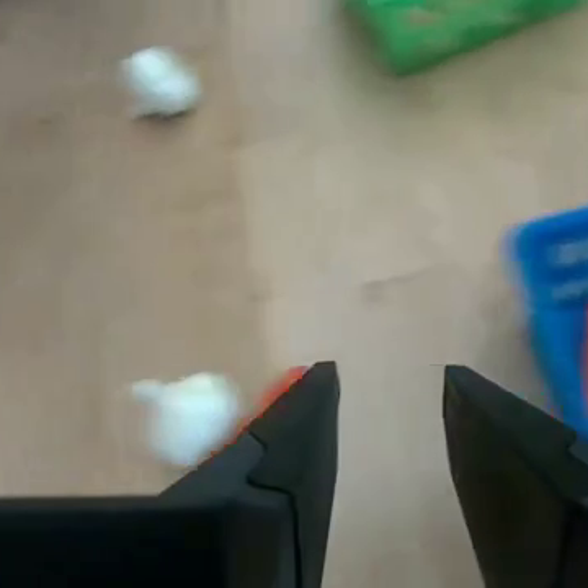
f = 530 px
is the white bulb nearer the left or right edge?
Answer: left
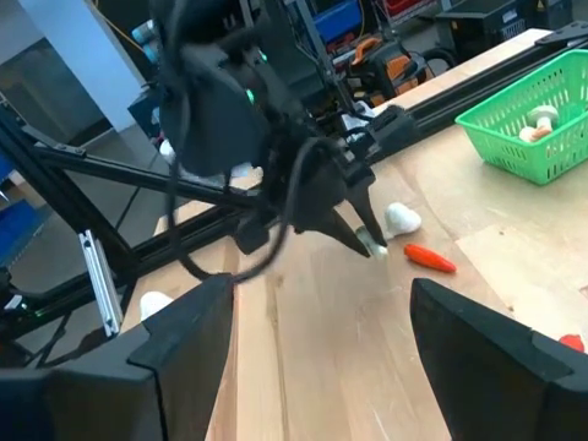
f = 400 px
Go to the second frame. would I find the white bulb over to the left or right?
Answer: right
